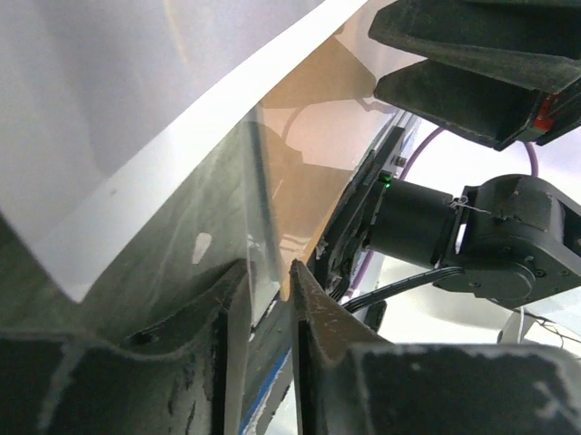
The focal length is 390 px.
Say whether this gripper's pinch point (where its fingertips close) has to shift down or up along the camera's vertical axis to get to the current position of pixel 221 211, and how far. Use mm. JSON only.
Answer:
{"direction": "up", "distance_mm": 20}

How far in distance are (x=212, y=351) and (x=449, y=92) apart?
213mm

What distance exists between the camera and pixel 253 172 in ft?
0.430

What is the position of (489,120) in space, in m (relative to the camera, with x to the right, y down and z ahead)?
(0.111, -0.054, 0.219)

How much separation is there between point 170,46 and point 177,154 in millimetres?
22

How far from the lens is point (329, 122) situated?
0.186 metres

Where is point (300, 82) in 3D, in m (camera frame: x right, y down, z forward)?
(0.003, -0.049, 0.141)

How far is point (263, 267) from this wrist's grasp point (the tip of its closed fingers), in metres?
0.021

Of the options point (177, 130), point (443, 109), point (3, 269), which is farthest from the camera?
point (443, 109)

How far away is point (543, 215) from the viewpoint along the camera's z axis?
25.5 cm

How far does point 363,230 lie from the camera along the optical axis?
295 millimetres

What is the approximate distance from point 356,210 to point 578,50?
160mm

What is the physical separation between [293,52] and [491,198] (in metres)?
0.210

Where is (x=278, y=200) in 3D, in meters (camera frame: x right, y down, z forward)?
(-0.005, -0.007, 0.159)

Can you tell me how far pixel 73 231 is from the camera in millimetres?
69

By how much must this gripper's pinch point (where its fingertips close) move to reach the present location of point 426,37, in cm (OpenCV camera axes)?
(6.2, -9.1, 0.8)

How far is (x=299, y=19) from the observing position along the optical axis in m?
0.117

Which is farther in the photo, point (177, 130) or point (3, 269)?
point (177, 130)

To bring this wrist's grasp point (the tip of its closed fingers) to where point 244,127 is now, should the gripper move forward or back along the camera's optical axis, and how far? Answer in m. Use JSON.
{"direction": "back", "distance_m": 0.033}

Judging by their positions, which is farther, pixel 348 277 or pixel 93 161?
pixel 348 277

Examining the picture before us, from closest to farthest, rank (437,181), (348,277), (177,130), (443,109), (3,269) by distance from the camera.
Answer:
1. (3,269)
2. (177,130)
3. (443,109)
4. (348,277)
5. (437,181)

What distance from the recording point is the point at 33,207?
0.196 feet

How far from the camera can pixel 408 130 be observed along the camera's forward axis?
0.405 metres

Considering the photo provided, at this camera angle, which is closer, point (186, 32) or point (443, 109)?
point (186, 32)

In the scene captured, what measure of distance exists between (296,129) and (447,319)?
37.90 inches

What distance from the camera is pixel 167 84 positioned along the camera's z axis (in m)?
0.077

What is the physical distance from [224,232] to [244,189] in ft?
0.051
